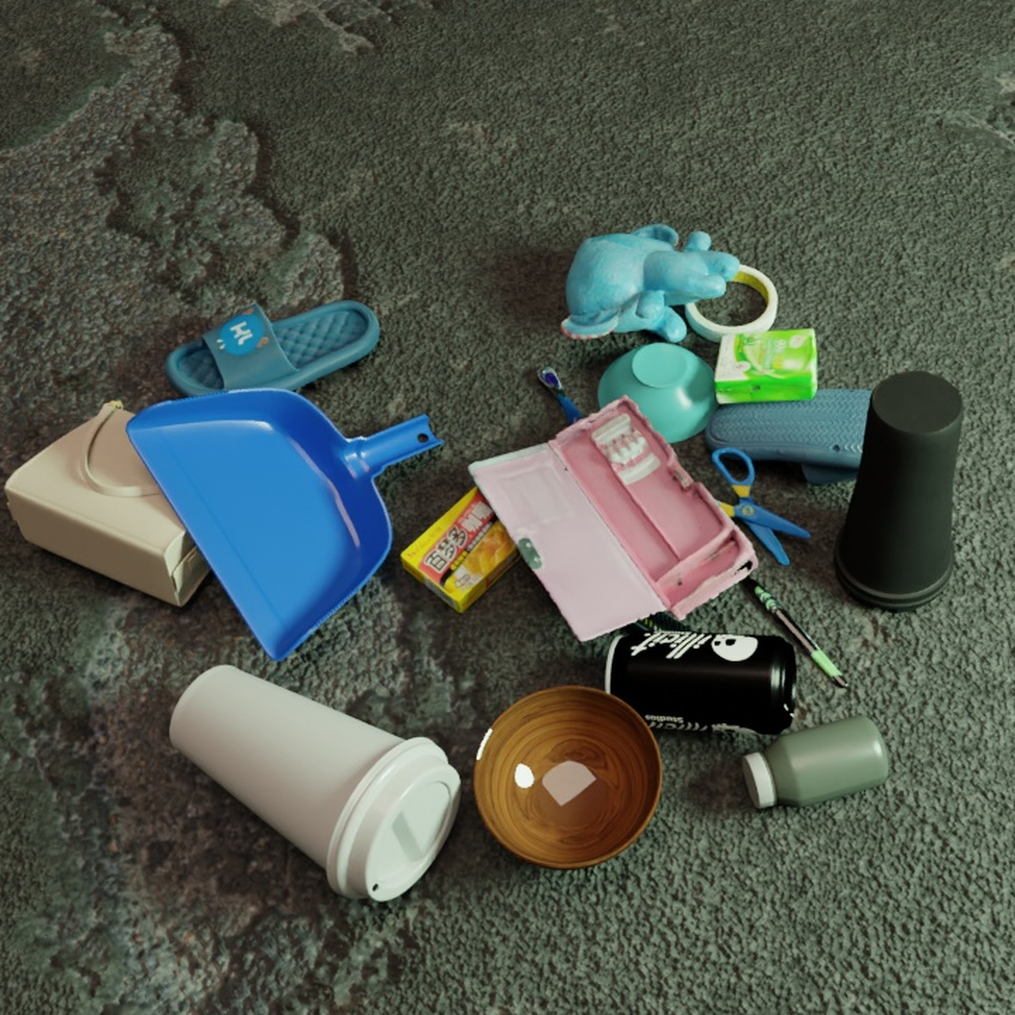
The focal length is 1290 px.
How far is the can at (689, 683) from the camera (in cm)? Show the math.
Edge pixels: (604, 678), (795, 687)
Physical span across the view ≈ 15.7 cm
Span in pixels = √((795 - 604)² + (687 - 678)²) = 191 px
Distance = focal length · physical span / span in pixels = 1290 · 15.7 / 191 = 106.0 cm
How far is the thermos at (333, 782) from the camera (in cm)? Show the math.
Edge pixels: (205, 671), (428, 870)
Physical span across the view ≈ 23.7 cm
Span in pixels = √((428 - 205)² + (870 - 671)²) = 299 px
Distance = focal length · physical span / span in pixels = 1290 · 23.7 / 299 = 102.3 cm
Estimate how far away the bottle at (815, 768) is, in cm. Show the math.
Edge pixels: (745, 783), (886, 746)
Physical span across the view ≈ 11.8 cm
Span in pixels = √((886 - 745)² + (783 - 746)²) = 146 px
Distance = focal length · physical span / span in pixels = 1290 · 11.8 / 146 = 104.3 cm
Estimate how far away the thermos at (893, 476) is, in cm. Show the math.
Edge pixels: (931, 373), (883, 608)
Physical span across the view ≈ 20.2 cm
Span in pixels = √((931 - 883)² + (608 - 373)²) = 240 px
Distance = focal length · physical span / span in pixels = 1290 · 20.2 / 240 = 108.6 cm
